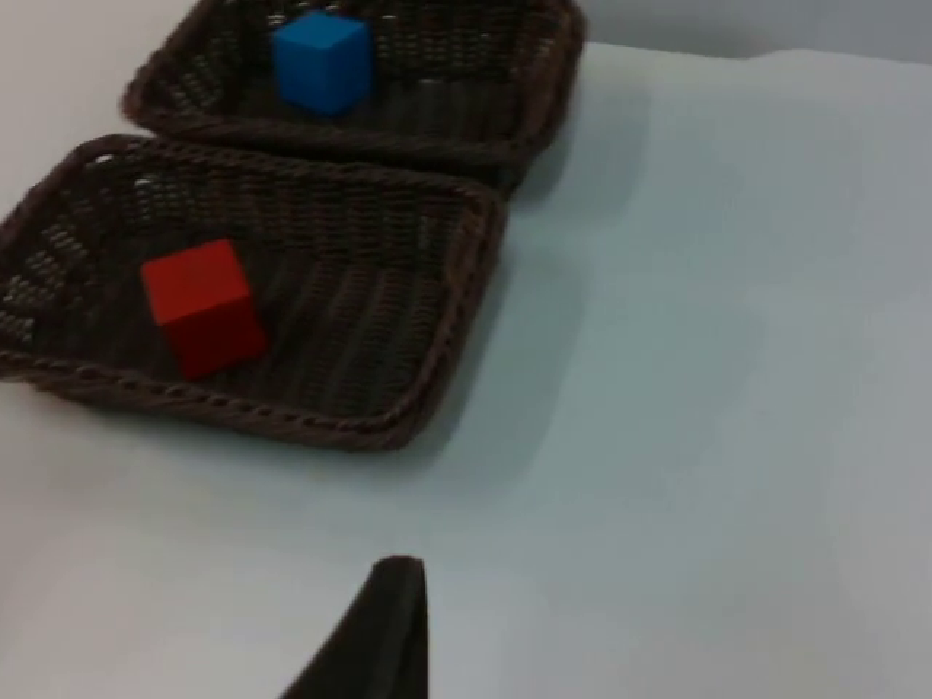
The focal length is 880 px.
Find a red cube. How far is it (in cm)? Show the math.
Location: (203, 306)
Edges: (182, 252), (225, 367)
Apparent span = sqrt((225 - 182)**2 + (367 - 252)**2) = 123 px
Real span ~ 6.8 cm
Distance from the camera = focal length * real span / apparent span = 880 * 6.8 / 123 = 48.7 cm
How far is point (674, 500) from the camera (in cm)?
44.5
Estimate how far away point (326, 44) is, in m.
0.62
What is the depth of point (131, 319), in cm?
53.6
